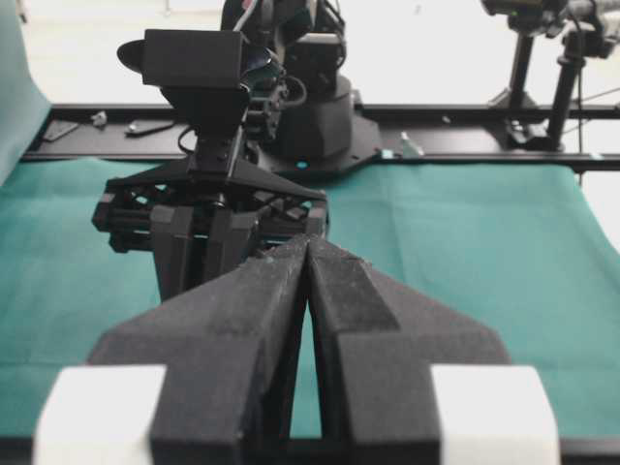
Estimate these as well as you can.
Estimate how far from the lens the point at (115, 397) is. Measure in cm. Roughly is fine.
5

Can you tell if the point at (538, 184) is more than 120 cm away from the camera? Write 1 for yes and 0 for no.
0

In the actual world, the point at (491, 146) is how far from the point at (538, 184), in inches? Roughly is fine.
4

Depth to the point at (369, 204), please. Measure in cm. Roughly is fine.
64

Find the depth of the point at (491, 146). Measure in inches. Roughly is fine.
30

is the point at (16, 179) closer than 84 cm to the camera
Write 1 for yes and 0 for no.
1

